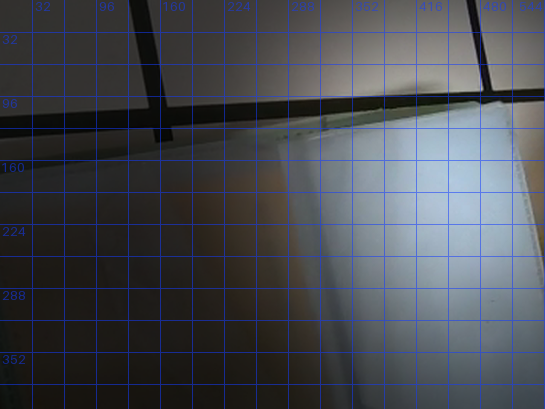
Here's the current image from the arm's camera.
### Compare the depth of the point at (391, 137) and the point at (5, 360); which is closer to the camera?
The point at (5, 360) is closer.

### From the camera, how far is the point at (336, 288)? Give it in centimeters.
Somewhere near 12.5cm.

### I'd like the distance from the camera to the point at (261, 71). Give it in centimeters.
That's 13.8cm.

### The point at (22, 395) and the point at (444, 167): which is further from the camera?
It would be the point at (444, 167).

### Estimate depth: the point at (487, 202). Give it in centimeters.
Roughly 14.3cm.

